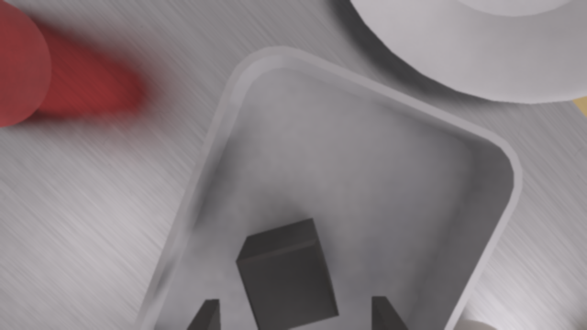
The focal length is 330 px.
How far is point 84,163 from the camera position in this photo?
0.501 ft

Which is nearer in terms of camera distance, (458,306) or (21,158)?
(458,306)

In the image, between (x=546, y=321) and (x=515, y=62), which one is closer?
(x=515, y=62)

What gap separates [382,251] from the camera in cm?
15.3

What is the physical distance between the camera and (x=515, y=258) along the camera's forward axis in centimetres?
15.6

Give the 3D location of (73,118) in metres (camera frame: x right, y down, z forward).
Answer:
(-0.099, -0.021, 0.150)

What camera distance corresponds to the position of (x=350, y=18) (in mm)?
144

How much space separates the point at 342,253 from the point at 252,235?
0.042m

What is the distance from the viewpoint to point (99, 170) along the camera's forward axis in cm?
15.3

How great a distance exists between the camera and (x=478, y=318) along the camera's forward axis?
0.160 metres

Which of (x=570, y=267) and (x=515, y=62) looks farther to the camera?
(x=570, y=267)

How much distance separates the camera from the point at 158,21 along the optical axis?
0.145m

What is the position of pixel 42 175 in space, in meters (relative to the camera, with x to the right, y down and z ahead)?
(-0.116, 0.005, 0.154)

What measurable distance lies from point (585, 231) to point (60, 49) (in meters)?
0.251

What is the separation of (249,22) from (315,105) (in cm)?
4.6

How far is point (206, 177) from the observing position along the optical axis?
0.136 meters

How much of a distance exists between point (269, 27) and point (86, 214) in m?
0.120
